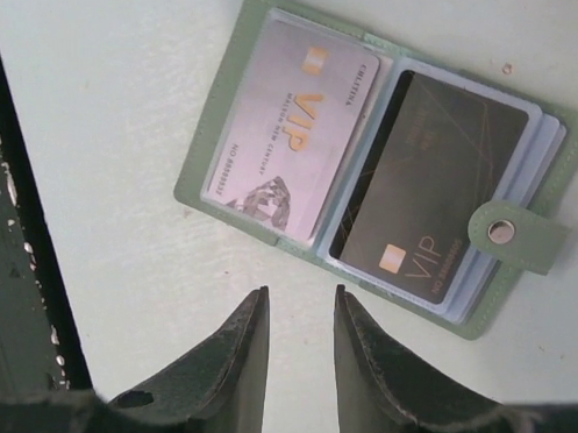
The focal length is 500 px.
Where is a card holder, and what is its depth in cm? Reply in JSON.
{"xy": [515, 242], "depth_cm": 19.1}
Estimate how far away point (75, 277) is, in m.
0.278
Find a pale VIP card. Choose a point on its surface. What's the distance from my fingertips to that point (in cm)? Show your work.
Where the fingertips would meet: pixel (300, 300), depth ≈ 14.9 cm
Pale VIP card: pixel (309, 75), depth ≈ 22.0 cm
Forward = object depth - fingertip depth = 22.0 - 14.9 = 7.1 cm
Right of the fingertips ≈ 0.3 cm
Down from the fingertips ≈ -9.1 cm
Straight-line distance = √(forward² + right² + down²) = √(7.1² + 0.3² + (-9.1)²) = 11.5 cm
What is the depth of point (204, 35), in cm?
24.0
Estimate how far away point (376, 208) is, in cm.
21.5
